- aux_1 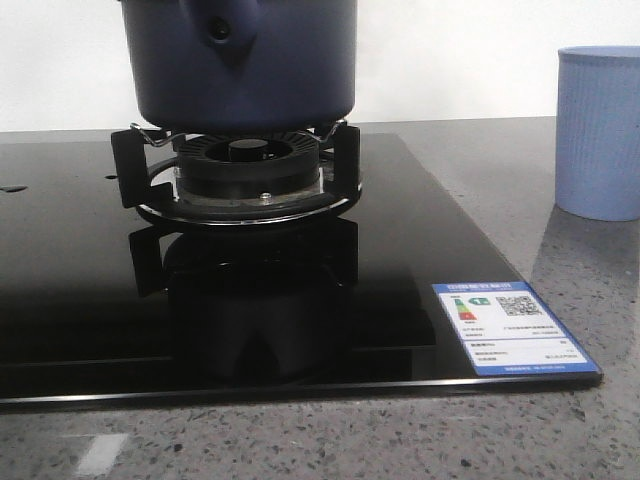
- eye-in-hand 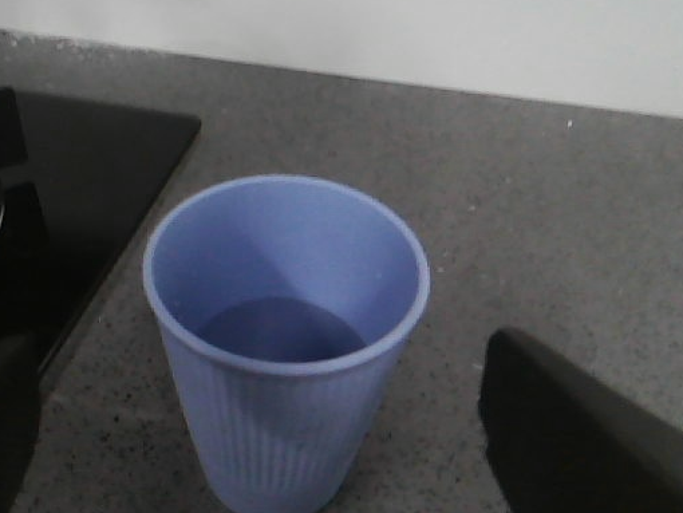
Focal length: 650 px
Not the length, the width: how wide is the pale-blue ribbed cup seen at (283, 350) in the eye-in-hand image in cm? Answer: 7.6 cm
